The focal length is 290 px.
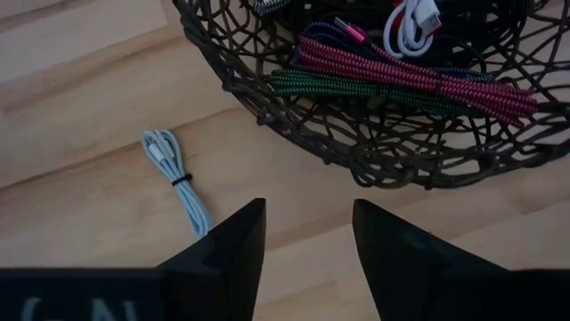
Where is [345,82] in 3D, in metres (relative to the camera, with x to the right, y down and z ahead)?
(0.043, -0.060, 0.215)

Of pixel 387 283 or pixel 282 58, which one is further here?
pixel 282 58

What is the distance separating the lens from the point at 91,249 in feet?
0.899

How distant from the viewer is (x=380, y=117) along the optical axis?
255 mm

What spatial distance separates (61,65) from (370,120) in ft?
0.962

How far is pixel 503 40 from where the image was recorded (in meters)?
0.245

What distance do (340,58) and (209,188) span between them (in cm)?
16.4

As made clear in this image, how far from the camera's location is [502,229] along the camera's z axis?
27.8 centimetres

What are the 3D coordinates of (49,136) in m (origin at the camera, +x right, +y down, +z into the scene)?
(-0.225, -0.025, 0.269)

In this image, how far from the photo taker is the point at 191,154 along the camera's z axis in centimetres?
27.2

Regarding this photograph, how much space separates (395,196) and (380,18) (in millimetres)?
157

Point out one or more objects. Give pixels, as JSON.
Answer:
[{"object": "white cable", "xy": [414, 21]}]

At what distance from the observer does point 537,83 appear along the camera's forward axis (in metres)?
0.259

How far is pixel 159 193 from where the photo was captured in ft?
0.895

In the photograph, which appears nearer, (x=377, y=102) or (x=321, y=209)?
(x=377, y=102)

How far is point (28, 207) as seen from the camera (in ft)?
0.891

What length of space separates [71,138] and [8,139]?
0.193 ft
